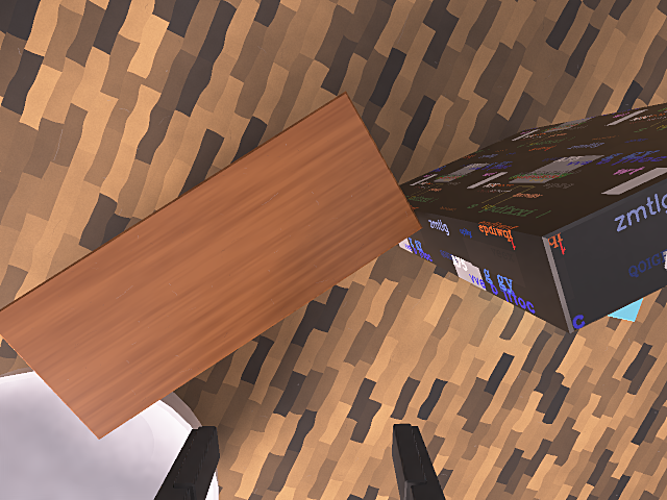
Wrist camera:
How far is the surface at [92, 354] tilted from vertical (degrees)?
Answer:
about 90 deg
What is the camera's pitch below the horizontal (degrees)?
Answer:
about 76 deg
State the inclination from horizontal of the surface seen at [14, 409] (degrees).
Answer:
about 41 deg
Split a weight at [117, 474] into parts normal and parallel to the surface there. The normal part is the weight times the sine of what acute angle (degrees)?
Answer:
about 90 deg
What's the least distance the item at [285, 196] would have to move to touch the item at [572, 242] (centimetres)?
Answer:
about 0.5cm
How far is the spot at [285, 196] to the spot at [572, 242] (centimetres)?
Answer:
about 9.6cm
